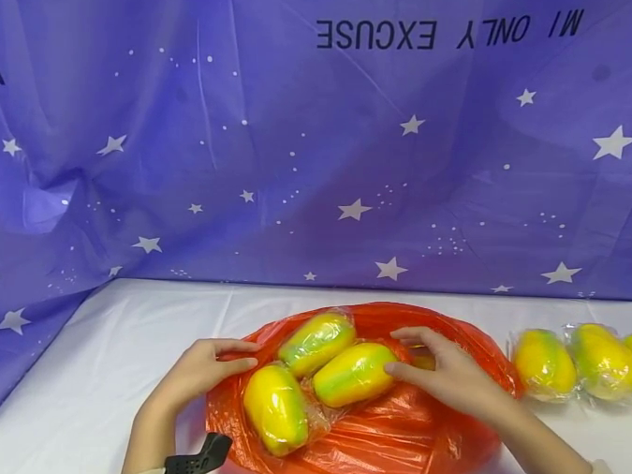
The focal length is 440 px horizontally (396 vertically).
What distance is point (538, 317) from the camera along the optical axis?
2.113 ft

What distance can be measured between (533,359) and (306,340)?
273mm

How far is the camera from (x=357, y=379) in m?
0.502

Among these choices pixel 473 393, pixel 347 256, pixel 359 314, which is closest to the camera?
pixel 473 393

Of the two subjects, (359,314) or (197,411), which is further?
(359,314)

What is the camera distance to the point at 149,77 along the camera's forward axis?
0.527 meters

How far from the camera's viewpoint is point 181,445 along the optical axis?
0.500 meters

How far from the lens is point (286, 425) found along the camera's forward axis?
450 mm

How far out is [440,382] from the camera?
0.405 m

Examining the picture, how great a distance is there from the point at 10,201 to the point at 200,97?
238mm

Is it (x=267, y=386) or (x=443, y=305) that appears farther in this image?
(x=443, y=305)

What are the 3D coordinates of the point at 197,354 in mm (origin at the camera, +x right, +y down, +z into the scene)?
(-133, 148, 488)

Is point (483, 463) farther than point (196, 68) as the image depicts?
No

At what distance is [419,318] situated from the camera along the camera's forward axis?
0.565 meters

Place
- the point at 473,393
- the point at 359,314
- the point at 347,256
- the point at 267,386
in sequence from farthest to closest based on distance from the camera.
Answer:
1. the point at 347,256
2. the point at 359,314
3. the point at 267,386
4. the point at 473,393

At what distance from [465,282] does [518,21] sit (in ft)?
1.277

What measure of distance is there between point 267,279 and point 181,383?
0.281 meters

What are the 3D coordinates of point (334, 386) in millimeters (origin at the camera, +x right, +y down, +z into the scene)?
(22, 194, 500)

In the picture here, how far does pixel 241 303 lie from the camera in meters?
0.701

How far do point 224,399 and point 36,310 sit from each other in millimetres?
347

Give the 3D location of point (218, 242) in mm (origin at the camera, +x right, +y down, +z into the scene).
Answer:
(-146, 9, 663)

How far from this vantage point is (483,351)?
52.0 cm

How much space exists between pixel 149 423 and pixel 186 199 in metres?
0.329
